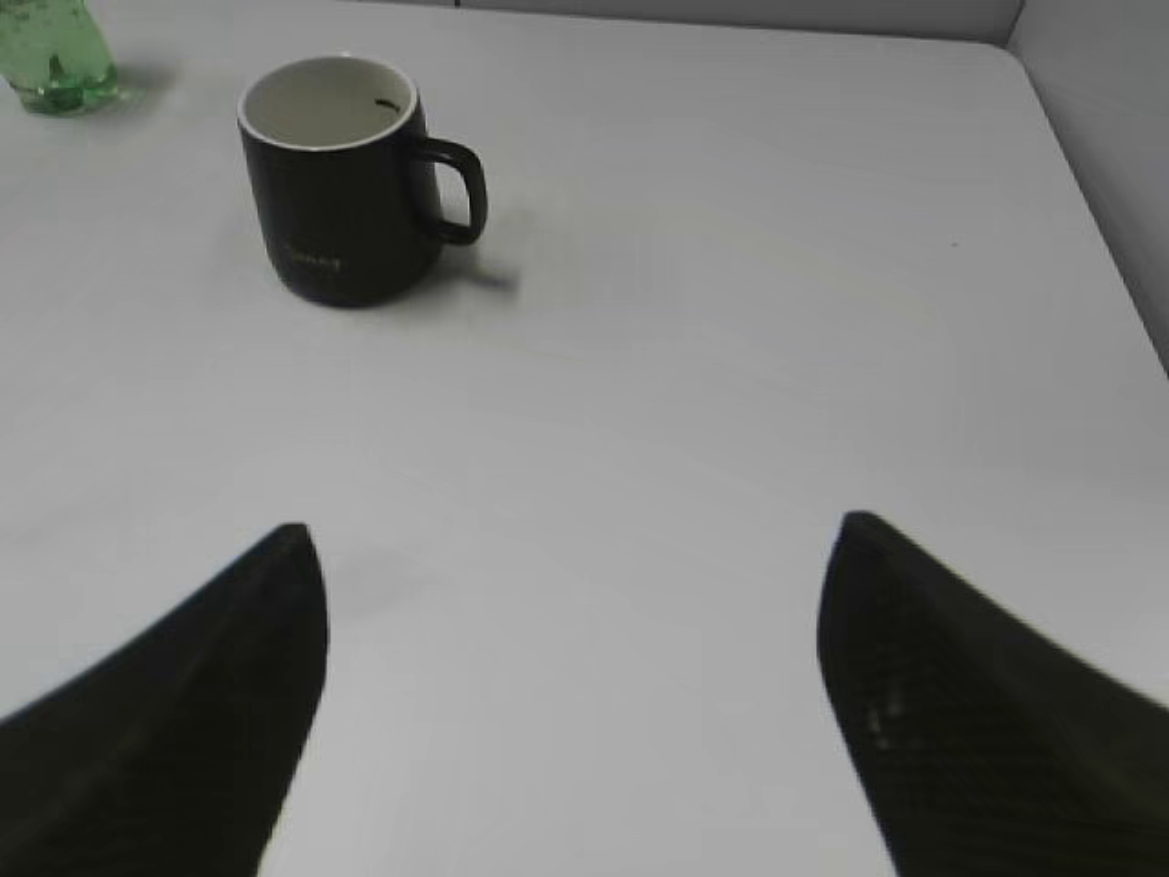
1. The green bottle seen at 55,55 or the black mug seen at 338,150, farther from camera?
My answer is the green bottle.
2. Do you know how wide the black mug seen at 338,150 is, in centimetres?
About 10 cm across.
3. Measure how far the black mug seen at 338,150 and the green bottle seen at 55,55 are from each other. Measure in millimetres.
My estimate is 259 mm.
